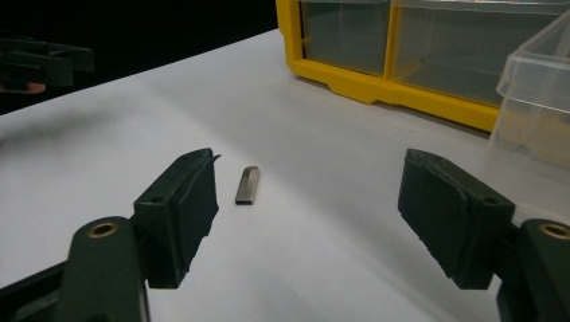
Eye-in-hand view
### From the viewpoint of this shot, is the point at x=494, y=212 under 0.041 metres away?
no

### How far off is the point at x=421, y=54 from whoever took this picture in m?
0.241

### Give the pixel coordinates of the organizer.
x=403, y=61

